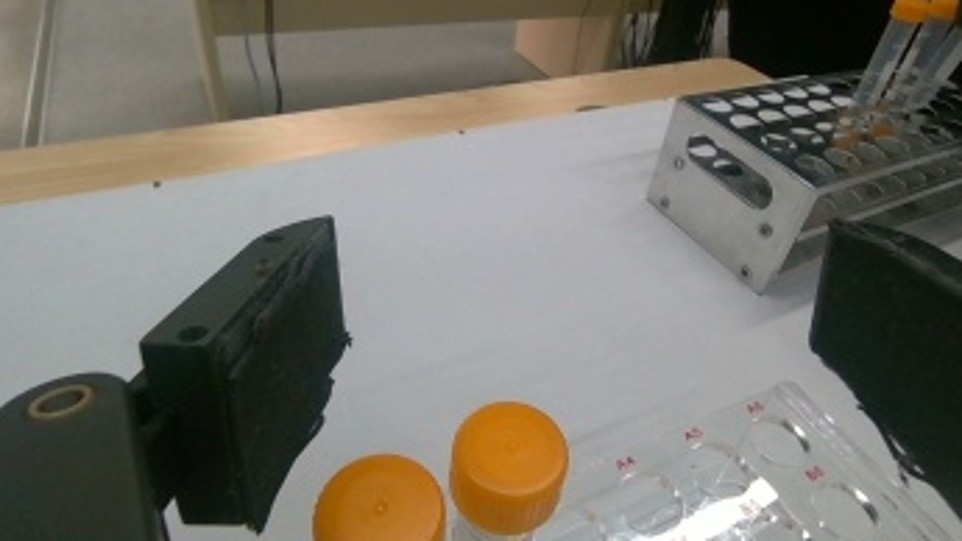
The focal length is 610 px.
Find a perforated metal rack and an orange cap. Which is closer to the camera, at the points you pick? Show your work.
Perforated metal rack: at (773, 165), depth ≈ 31.0 cm
Orange cap: at (377, 525), depth ≈ 9.3 cm
Comparison: 9.3 < 31.0
Answer: orange cap
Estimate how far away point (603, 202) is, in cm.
39.6
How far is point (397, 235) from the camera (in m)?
0.34
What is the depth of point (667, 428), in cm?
26.0
